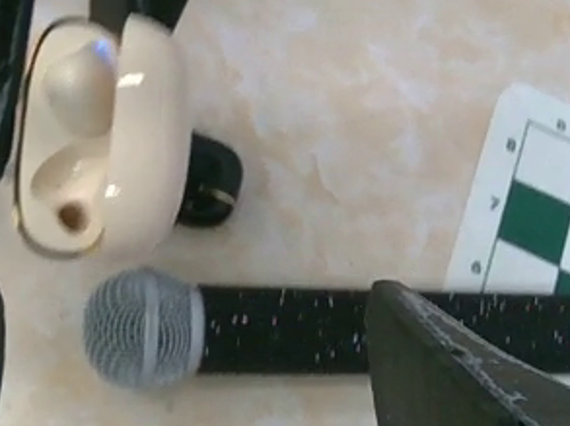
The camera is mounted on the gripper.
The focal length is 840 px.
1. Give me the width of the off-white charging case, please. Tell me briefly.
37mm or so.
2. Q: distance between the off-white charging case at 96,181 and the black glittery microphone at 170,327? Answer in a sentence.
It comes to 166mm.
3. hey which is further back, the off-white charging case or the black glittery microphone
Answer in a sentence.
The black glittery microphone is the farther one.
